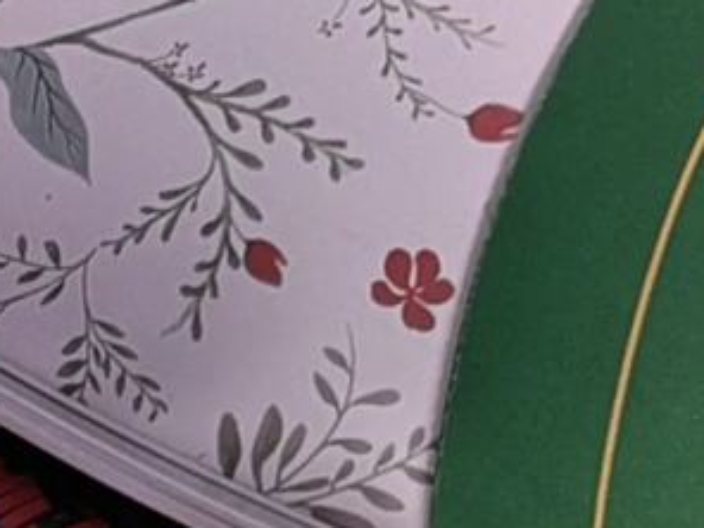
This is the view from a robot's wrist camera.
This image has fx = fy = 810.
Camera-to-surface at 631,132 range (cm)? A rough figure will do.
around 17 cm
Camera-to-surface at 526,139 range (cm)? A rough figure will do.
around 17 cm
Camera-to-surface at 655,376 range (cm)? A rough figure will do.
around 16 cm
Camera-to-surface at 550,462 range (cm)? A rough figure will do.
around 16 cm
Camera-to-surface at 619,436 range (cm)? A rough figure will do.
around 16 cm
